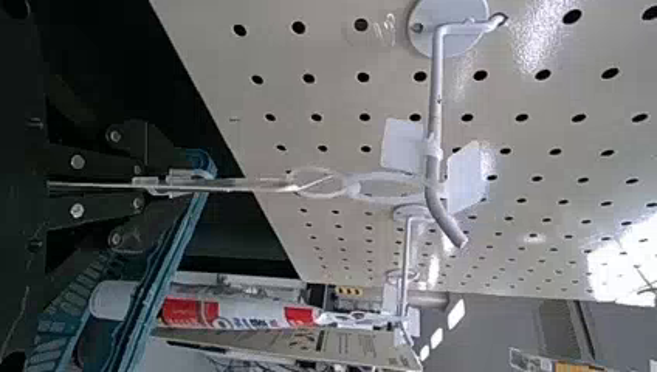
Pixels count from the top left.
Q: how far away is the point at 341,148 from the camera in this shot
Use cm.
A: 22.6 cm
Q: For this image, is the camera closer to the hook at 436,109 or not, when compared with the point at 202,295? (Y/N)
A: Y
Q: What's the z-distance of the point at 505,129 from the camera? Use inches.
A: 7.7 in
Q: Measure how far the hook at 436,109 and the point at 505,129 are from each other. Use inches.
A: 4.0 in
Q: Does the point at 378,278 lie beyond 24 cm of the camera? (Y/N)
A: Y
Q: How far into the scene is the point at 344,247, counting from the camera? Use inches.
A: 14.2 in
